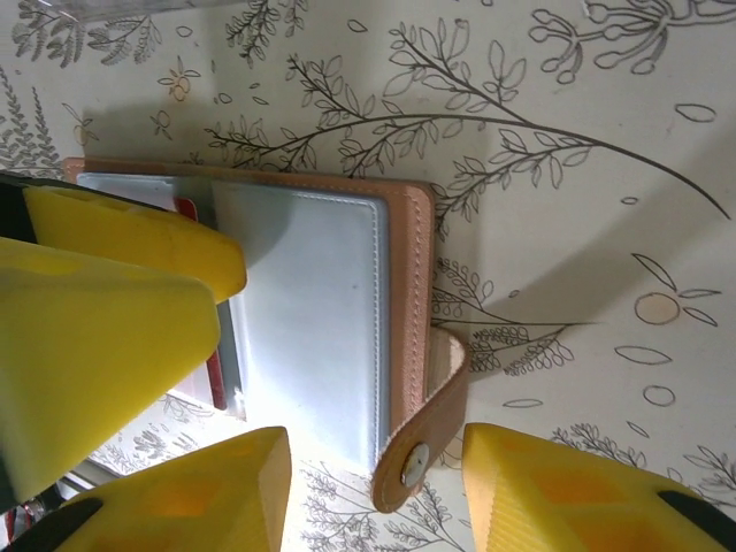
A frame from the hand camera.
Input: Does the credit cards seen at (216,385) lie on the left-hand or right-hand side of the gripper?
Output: left
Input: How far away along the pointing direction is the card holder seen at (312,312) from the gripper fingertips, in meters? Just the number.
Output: 0.052
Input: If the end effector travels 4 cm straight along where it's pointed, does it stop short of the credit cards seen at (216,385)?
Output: Yep
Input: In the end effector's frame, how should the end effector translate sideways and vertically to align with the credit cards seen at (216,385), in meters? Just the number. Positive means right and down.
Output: [-0.061, 0.042]
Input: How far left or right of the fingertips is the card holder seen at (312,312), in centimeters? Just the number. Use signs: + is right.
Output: -1.9
